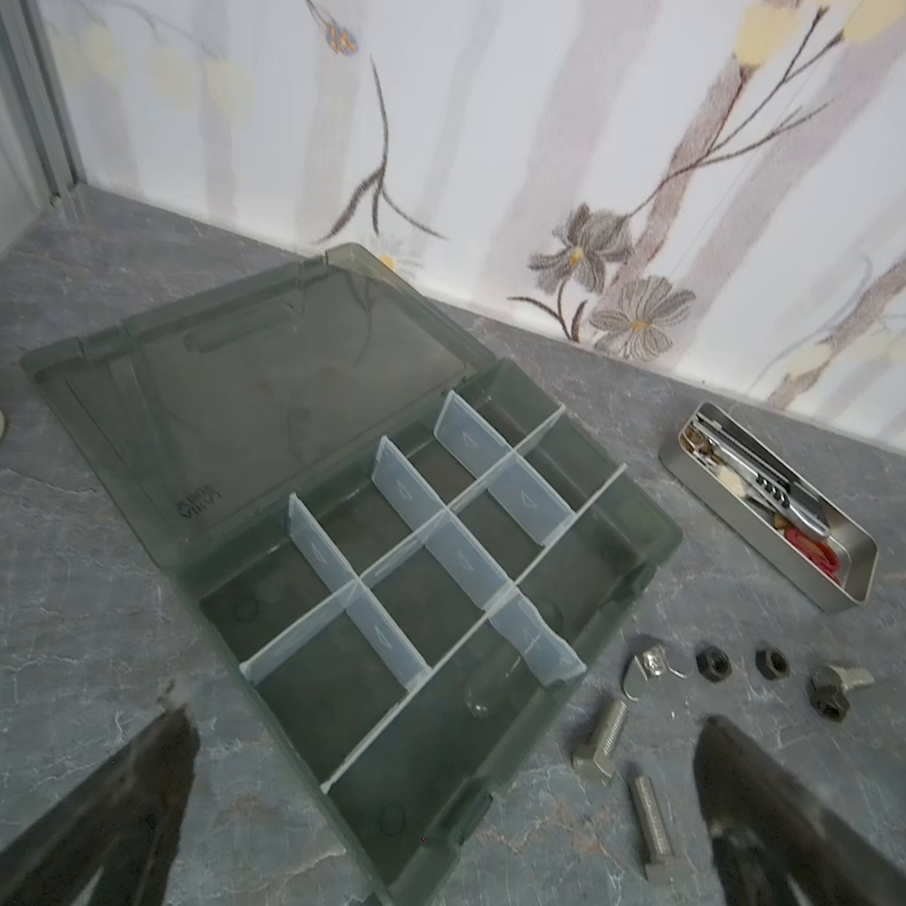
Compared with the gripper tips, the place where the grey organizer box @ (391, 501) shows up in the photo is higher.
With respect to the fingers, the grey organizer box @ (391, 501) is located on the left.
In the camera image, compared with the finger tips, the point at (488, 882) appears lower.
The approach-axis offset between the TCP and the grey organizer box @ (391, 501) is 258 mm.
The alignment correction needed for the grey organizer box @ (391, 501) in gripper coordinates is 32 mm left and 114 mm down.
